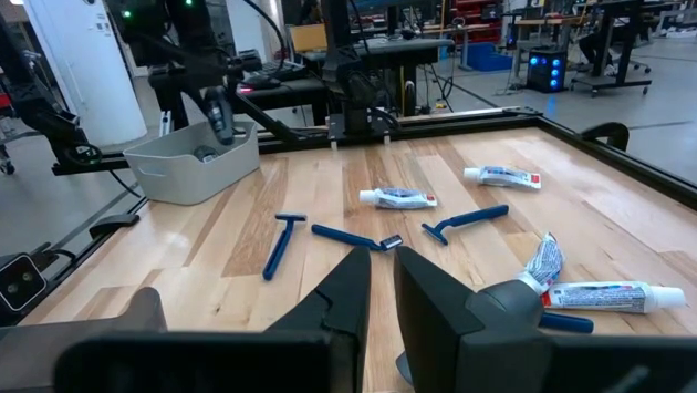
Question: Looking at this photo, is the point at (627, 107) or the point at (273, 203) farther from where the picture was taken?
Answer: the point at (627, 107)

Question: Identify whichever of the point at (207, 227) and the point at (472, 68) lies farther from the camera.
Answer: the point at (472, 68)

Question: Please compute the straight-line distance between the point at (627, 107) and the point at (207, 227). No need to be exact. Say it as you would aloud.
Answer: four hundred forty-nine centimetres

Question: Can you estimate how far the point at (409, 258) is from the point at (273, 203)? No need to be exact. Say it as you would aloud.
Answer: forty-six centimetres

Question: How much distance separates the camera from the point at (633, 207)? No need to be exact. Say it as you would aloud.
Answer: forty-three centimetres

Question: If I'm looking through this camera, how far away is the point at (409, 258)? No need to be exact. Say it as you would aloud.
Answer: nine centimetres

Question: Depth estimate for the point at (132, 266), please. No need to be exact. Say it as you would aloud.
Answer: forty-two centimetres

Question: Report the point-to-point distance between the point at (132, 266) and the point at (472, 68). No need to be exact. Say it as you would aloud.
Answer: five hundred seventy-four centimetres

